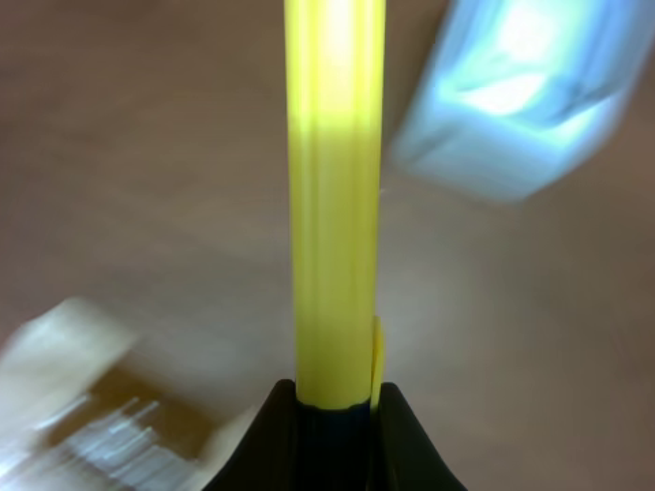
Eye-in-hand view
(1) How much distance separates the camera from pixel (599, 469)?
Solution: 24.5 centimeters
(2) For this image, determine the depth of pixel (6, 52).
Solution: 25.9 centimeters
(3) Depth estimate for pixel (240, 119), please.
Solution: 26.4 centimeters
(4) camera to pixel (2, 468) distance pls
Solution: 19.9 centimeters
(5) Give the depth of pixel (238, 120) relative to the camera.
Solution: 26.4 centimeters
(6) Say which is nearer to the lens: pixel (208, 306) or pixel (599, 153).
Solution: Pixel (208, 306)
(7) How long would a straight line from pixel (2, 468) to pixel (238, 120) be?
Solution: 20.5 centimeters
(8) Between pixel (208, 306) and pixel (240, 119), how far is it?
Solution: 11.1 centimeters
